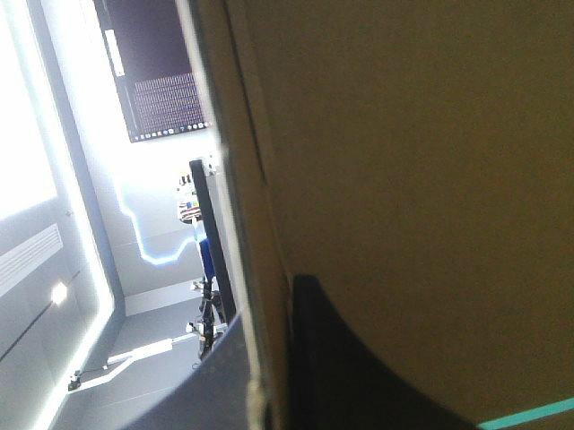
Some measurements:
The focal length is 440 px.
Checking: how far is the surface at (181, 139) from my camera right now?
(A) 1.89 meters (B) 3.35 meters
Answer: B
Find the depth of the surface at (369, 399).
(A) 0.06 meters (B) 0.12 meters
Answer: A
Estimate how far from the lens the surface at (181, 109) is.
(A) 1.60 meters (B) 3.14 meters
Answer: B
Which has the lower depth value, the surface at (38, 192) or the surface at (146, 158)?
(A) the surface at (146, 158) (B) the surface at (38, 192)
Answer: B
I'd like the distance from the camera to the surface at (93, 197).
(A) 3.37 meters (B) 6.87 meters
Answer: A
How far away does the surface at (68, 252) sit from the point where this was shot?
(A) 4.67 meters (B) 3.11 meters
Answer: B
